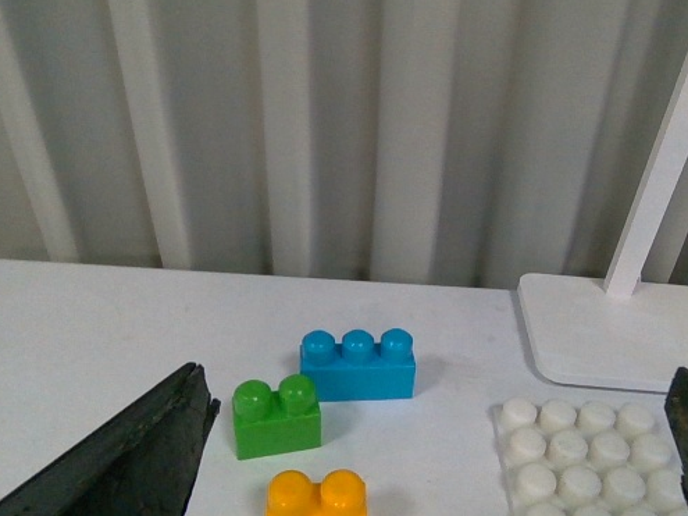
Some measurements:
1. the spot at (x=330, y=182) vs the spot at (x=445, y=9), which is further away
spot at (x=330, y=182)
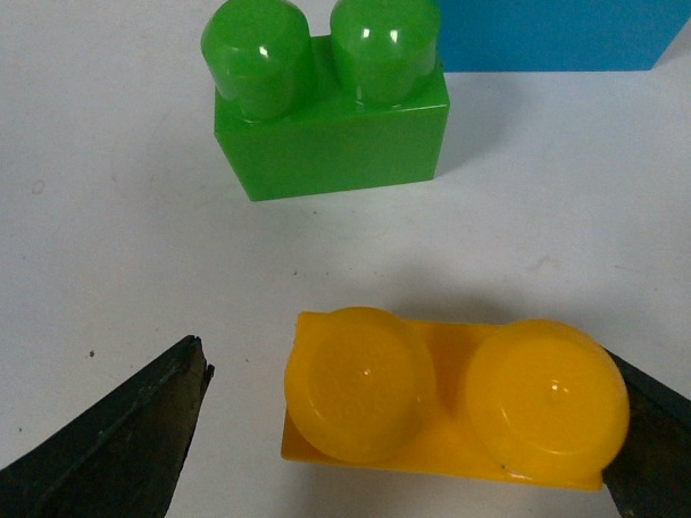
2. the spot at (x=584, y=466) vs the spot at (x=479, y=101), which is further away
spot at (x=479, y=101)
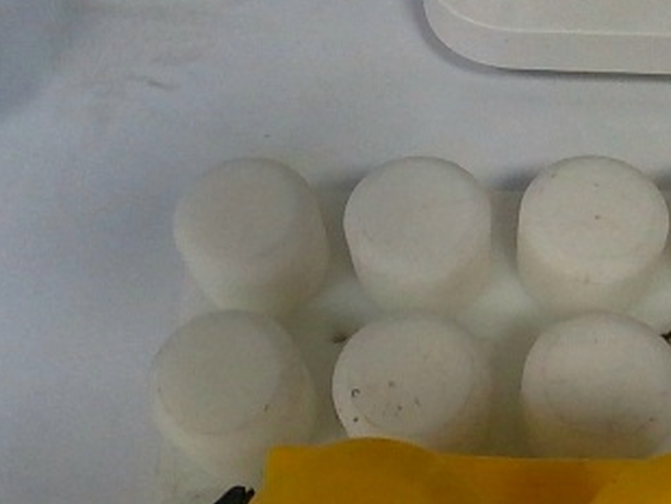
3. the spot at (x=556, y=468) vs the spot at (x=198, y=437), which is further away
spot at (x=198, y=437)
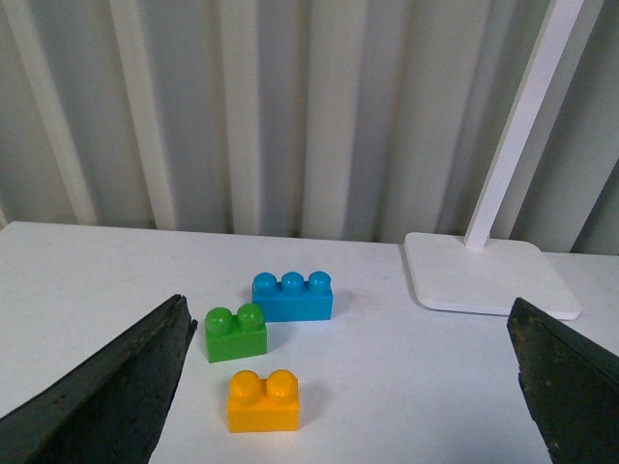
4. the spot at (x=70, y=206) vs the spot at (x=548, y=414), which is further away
spot at (x=70, y=206)
